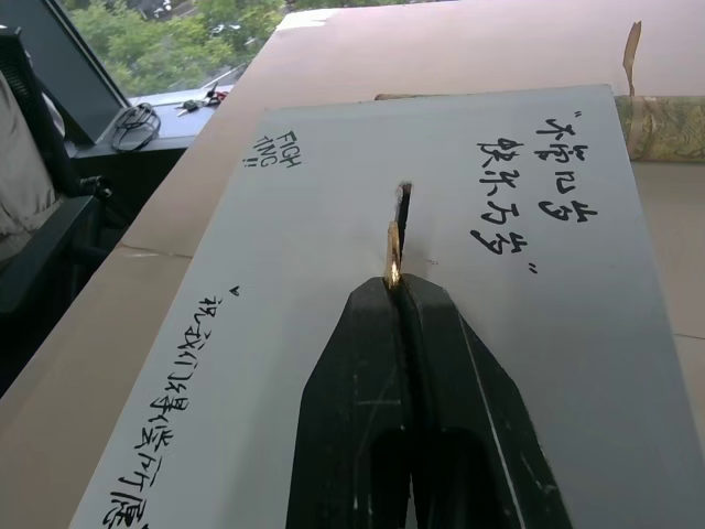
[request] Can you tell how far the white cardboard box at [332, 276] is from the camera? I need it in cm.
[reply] 11.9
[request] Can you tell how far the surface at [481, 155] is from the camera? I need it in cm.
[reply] 12.9
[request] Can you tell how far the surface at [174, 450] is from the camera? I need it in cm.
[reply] 10.1
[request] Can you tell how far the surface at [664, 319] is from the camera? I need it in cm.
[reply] 9.2
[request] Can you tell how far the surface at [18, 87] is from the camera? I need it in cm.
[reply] 68.4
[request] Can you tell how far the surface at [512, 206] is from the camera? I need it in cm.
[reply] 11.8
